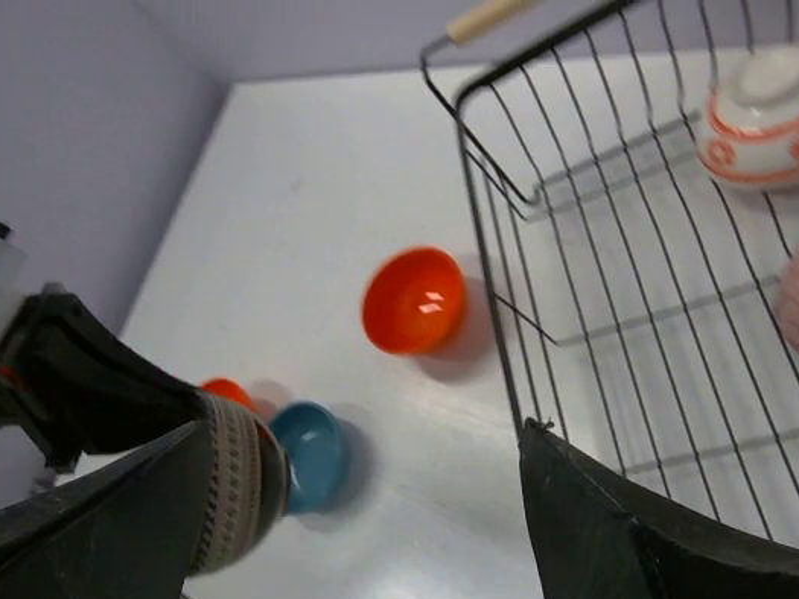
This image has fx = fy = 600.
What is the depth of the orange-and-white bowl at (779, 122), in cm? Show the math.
Actual size ≈ 9.6 cm
Edge pixels: (777, 49), (777, 187)
Size in the image = 187 - 49 = 138 px
Depth = focal length × actual size / size in the image = 600 × 9.6 / 138 = 41.7 cm
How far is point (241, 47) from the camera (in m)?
0.88
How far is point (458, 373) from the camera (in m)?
0.58
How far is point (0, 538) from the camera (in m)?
0.08
